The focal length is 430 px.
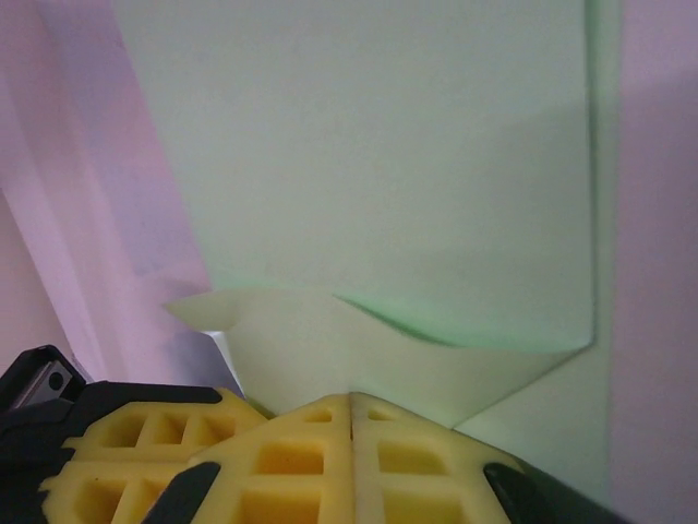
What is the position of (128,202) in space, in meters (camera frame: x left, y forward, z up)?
(0.085, 0.166, 0.023)

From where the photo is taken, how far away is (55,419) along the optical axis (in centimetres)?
11.4

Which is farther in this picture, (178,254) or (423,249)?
(178,254)

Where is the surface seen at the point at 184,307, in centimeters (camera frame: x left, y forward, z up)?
(5.0, 13.3, -1.4)

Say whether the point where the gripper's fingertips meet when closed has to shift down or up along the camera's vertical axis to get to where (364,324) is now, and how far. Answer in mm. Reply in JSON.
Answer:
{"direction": "up", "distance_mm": 22}

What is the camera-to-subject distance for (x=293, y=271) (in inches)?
3.64

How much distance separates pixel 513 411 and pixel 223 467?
44mm

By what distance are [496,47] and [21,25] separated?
234 mm

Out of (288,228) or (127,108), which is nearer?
(288,228)

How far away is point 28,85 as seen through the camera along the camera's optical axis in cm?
22.4

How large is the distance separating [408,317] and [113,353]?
330 millimetres

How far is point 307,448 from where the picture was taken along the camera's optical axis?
0.072 m

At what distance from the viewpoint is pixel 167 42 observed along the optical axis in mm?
100

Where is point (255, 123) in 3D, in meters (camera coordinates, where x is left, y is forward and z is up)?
(0.018, 0.085, 0.027)

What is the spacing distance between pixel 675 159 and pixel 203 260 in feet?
0.380

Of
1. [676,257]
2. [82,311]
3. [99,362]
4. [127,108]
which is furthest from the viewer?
[99,362]

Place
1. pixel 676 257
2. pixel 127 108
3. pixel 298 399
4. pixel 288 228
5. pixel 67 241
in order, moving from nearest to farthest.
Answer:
pixel 676 257
pixel 288 228
pixel 298 399
pixel 127 108
pixel 67 241

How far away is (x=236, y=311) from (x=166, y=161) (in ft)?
0.161

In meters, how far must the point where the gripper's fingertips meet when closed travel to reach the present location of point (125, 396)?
0.071

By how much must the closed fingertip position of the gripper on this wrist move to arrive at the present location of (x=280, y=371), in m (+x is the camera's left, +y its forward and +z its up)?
(0.018, 0.016, 0.005)

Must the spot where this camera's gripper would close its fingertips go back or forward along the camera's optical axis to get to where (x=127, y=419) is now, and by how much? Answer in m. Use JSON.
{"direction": "forward", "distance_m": 0.023}

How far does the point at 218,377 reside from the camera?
163 mm

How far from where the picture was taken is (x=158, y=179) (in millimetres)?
134

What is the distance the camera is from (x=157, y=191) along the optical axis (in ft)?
0.455

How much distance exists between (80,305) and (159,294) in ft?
0.847

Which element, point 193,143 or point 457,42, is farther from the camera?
point 193,143

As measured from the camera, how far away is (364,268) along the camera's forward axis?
0.075 metres
